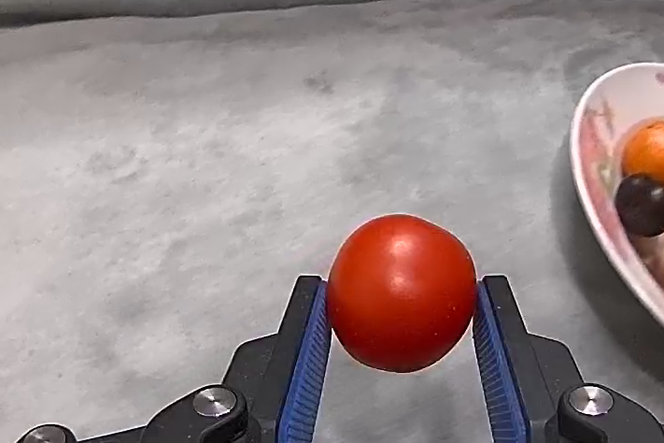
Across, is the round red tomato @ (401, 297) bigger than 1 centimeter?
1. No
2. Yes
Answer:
2
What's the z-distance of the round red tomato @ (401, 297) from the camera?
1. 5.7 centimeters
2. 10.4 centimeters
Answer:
2
